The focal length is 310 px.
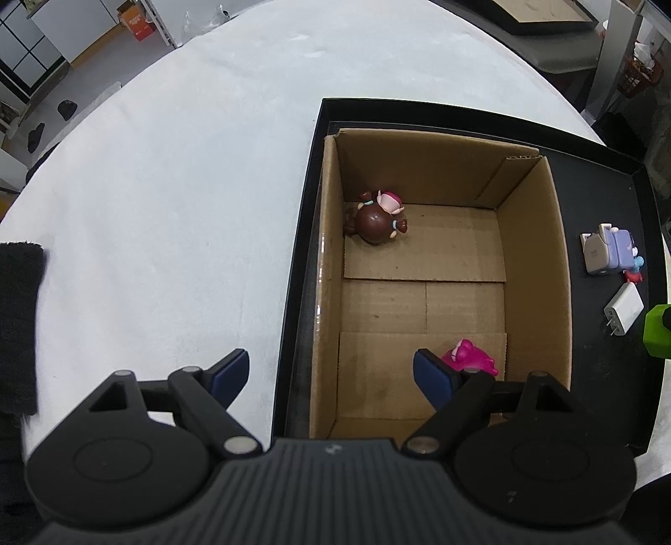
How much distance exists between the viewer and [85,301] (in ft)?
0.952

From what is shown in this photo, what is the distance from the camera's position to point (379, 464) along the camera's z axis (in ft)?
0.178

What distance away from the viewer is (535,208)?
17.1 centimetres

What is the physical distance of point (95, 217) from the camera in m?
0.354

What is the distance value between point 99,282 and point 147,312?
0.352 ft

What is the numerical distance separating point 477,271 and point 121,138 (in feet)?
1.974

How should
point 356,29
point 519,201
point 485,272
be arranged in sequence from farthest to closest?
1. point 356,29
2. point 485,272
3. point 519,201

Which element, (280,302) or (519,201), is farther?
(280,302)

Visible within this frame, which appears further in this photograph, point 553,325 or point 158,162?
point 158,162

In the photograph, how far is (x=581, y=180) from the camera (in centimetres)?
24.8

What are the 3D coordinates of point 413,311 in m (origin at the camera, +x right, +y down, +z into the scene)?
(0.059, 0.023, 0.220)

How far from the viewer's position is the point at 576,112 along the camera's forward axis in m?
0.286

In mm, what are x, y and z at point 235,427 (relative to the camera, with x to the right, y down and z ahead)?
(-23, 35, 66)

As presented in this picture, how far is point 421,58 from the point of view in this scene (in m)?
0.373

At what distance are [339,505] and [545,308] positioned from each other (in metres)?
0.176

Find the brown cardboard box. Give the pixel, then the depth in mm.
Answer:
[424, 293], 223 mm

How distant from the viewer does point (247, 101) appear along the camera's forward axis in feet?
1.295

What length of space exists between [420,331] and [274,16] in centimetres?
69.7
